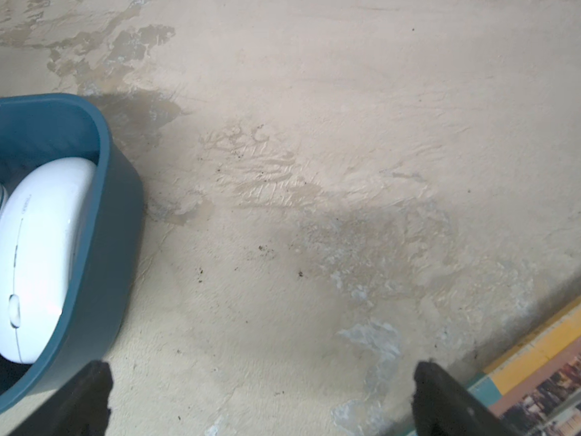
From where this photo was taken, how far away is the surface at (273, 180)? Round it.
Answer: 23 cm.
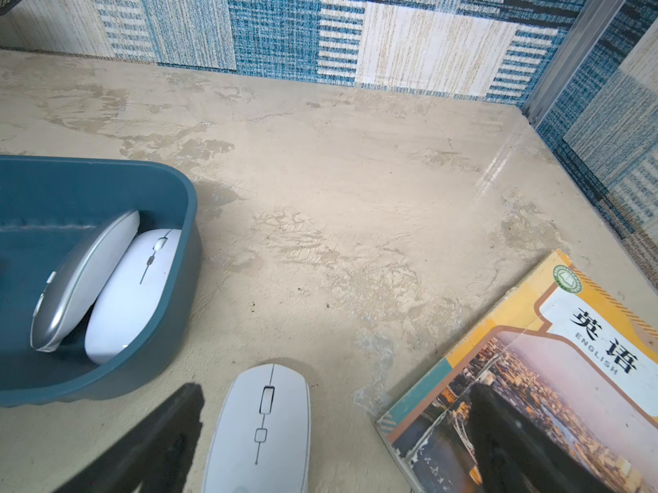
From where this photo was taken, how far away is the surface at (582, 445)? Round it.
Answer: 19 cm.
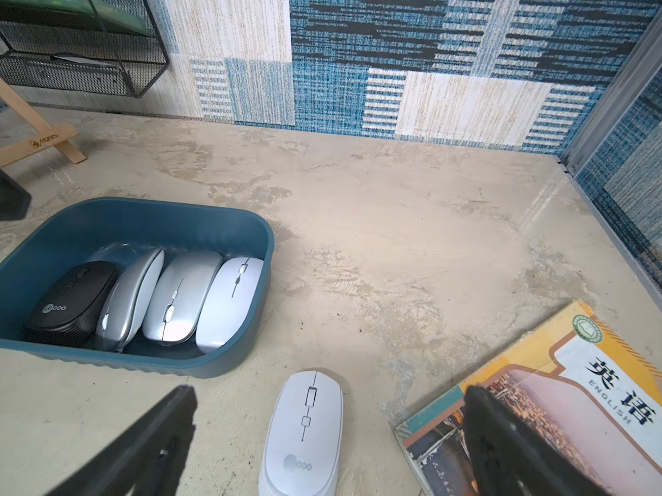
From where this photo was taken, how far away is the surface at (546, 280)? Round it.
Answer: 35 cm.
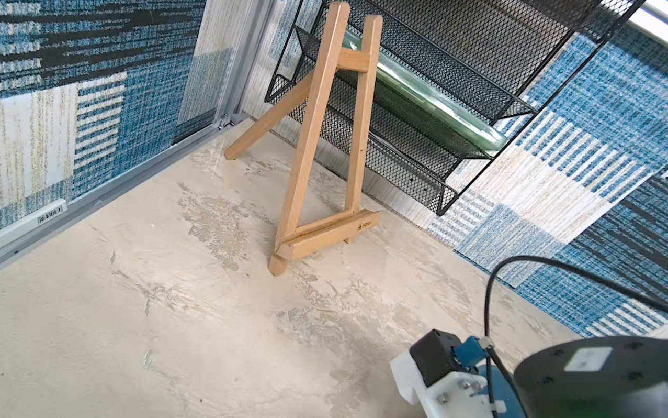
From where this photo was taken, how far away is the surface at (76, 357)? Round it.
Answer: 23 cm.
